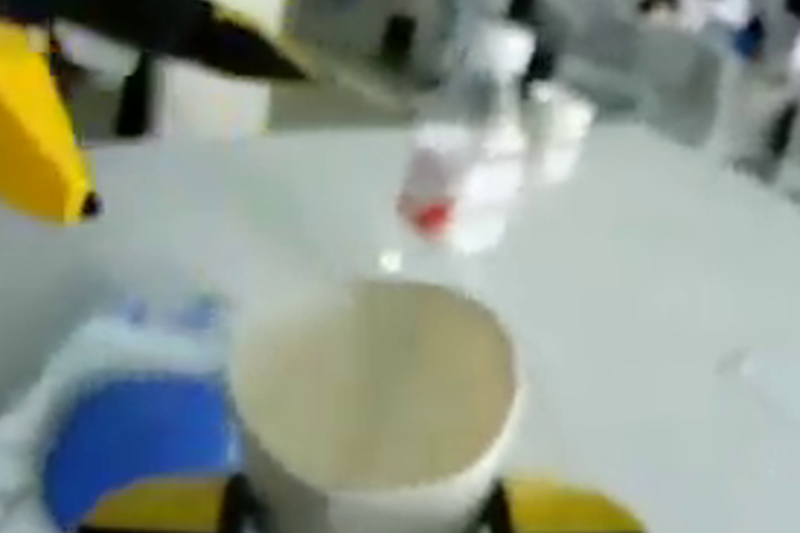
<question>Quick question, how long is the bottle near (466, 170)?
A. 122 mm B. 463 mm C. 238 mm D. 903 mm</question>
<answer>A</answer>
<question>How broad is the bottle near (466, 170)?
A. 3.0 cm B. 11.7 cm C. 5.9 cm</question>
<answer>C</answer>
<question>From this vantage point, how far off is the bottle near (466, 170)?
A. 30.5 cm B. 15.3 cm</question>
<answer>A</answer>
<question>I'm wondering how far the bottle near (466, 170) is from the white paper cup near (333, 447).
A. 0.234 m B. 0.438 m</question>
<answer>A</answer>
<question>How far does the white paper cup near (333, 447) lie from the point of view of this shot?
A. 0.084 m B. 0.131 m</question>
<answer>A</answer>
